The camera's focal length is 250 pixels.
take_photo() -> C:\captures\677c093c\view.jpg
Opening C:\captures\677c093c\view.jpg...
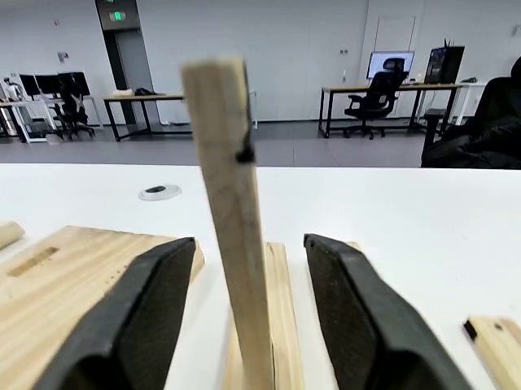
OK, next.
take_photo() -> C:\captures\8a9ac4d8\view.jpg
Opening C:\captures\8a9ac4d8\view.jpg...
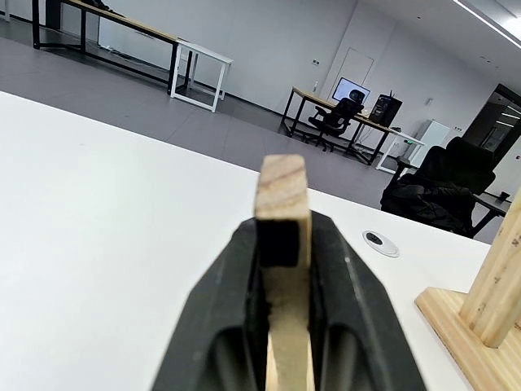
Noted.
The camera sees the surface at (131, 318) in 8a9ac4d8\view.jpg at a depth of eighteen centimetres.
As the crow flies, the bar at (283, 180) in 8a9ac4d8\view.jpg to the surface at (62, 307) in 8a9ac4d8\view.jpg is twenty centimetres.
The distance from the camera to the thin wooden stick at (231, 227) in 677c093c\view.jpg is six centimetres.
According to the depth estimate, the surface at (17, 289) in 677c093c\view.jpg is nineteen centimetres from the camera.
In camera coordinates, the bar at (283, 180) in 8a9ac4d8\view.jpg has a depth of seven centimetres.
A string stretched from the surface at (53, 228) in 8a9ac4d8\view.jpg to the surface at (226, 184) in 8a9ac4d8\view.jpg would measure twenty-three centimetres.
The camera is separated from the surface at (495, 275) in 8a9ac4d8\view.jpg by twenty-six centimetres.
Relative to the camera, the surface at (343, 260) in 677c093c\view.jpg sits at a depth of seven centimetres.
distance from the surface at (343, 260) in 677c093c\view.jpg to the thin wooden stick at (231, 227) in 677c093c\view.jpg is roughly three centimetres
